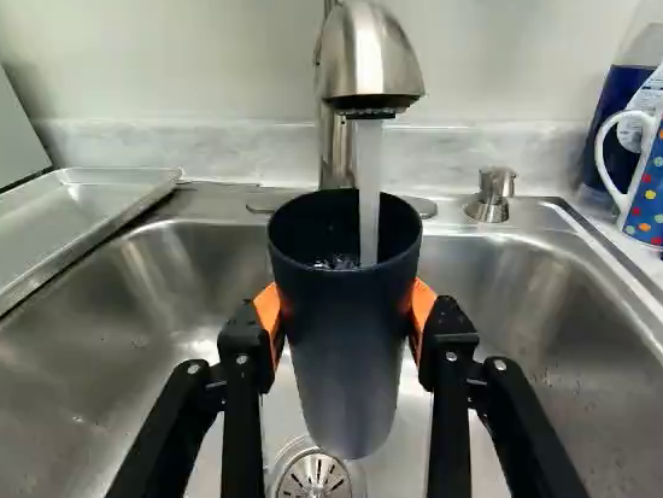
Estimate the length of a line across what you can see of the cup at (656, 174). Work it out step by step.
Actual size ≈ 14.4 cm
Edges: (656, 107), (656, 246)
Apparent size = 246 - 107 = 139 px
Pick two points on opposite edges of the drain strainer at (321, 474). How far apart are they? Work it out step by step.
Actual size ≈ 10.3 cm
Edges: (273, 474), (362, 474)
Apparent size = 362 - 273 = 89 px
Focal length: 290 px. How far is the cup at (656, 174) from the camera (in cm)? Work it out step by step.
Depth = focal length · actual size / apparent size = 290 · 14.4 / 139 = 30.0 cm
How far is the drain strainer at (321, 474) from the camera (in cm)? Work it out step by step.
Depth = focal length · actual size / apparent size = 290 · 10.3 / 89 = 33.6 cm
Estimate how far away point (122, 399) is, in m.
0.347
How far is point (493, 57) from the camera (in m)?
0.373
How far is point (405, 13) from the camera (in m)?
0.359
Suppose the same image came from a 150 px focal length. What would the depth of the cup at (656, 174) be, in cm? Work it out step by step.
Depth = focal length · actual size / apparent size = 150 · 14.4 / 139 = 15.5 cm
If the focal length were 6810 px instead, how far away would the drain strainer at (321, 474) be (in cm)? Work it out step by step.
Depth = focal length · actual size / apparent size = 6810 · 10.3 / 89 = 788.1 cm
